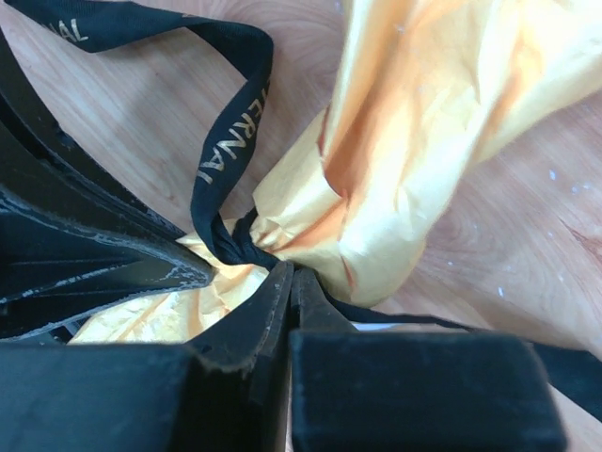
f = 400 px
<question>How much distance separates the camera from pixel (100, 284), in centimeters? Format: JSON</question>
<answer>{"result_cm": 15.1}</answer>
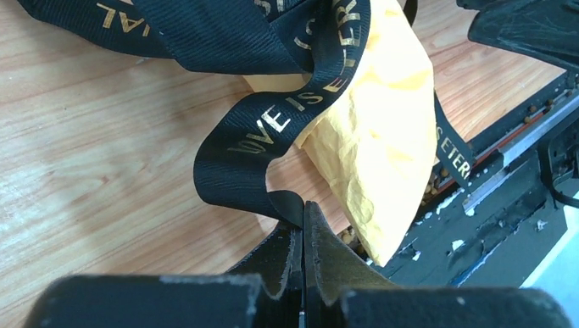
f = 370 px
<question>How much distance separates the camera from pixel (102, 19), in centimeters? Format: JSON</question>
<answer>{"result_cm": 13.6}</answer>
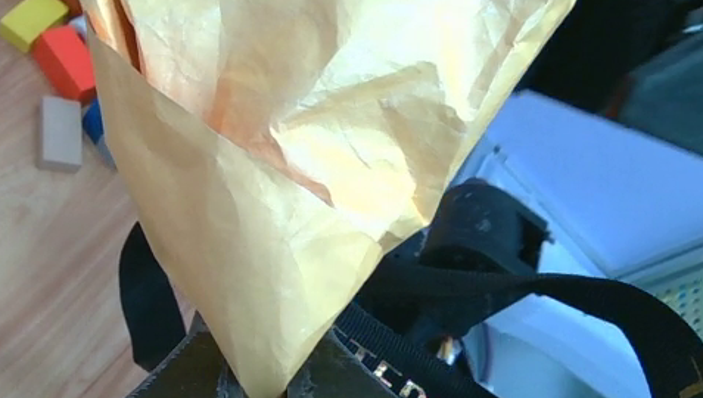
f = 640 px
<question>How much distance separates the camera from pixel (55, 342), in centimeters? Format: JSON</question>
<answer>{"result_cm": 34.8}</answer>
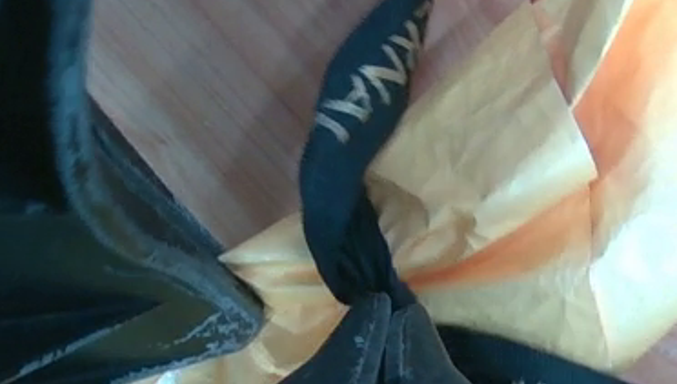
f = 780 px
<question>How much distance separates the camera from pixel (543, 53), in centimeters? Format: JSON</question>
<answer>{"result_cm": 14.6}</answer>
